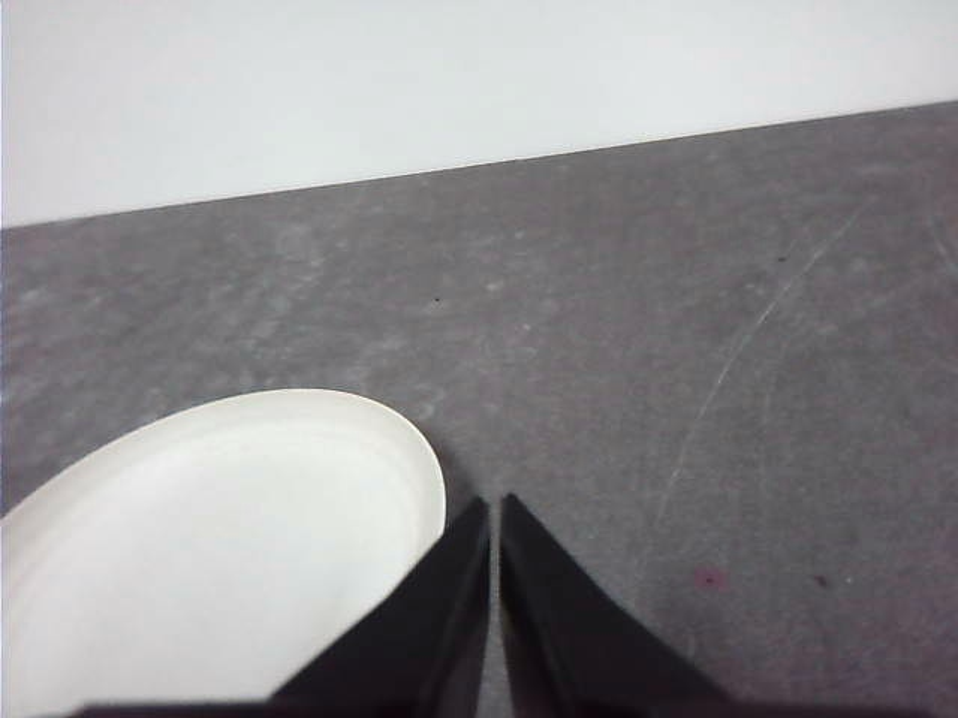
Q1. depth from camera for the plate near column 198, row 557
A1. 293 mm

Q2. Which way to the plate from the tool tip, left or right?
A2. left

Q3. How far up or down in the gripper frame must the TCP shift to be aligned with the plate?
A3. down by 115 mm

